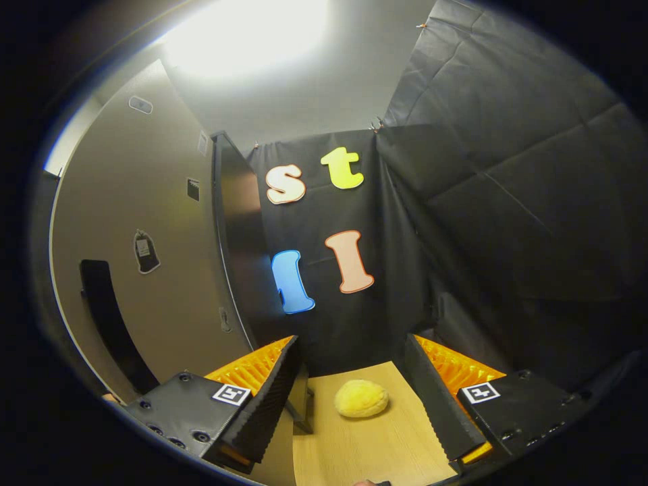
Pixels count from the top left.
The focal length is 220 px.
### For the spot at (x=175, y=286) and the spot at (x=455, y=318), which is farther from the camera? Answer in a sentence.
When the spot at (x=175, y=286) and the spot at (x=455, y=318) are compared by camera distance, the farther is the spot at (x=455, y=318).

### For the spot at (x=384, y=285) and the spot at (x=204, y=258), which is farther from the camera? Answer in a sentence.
When the spot at (x=384, y=285) and the spot at (x=204, y=258) are compared by camera distance, the farther is the spot at (x=384, y=285).

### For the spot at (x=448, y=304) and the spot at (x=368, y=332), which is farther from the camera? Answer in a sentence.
When the spot at (x=448, y=304) and the spot at (x=368, y=332) are compared by camera distance, the farther is the spot at (x=368, y=332).

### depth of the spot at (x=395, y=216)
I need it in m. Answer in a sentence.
The camera is separated from the spot at (x=395, y=216) by 0.886 metres.

